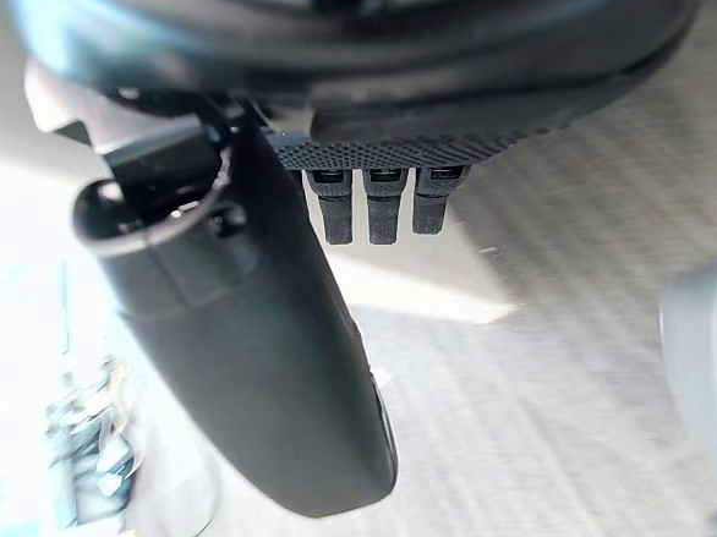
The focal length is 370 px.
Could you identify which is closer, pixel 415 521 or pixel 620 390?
pixel 620 390

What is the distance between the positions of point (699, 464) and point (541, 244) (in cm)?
34.7

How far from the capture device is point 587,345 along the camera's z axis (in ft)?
1.79

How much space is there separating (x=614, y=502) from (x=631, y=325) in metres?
0.24

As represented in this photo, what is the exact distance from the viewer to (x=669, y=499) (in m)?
0.46

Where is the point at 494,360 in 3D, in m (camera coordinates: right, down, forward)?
(0.231, 0.157, 0.625)

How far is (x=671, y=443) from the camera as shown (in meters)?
0.47

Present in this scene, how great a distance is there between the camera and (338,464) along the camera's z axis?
7.0cm

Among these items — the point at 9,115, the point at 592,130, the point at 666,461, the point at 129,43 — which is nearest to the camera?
the point at 129,43

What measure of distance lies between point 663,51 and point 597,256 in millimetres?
595

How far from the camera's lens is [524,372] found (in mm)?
594

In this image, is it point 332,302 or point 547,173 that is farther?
point 547,173

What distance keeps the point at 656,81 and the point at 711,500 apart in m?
0.57

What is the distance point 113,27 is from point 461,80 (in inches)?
1.61

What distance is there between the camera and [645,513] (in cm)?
47.3

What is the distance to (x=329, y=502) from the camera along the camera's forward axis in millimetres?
77

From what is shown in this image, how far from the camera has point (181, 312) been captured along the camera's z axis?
0.05 metres

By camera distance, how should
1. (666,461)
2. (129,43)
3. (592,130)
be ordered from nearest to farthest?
(129,43)
(666,461)
(592,130)

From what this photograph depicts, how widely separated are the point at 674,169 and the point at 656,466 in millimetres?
403

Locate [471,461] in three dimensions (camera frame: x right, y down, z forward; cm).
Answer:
(19.2, 33.0, 62.5)

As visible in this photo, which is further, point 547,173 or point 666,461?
point 547,173

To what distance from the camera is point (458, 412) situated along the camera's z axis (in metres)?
0.65

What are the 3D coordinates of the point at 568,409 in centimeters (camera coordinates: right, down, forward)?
(31.3, 21.1, 54.8)
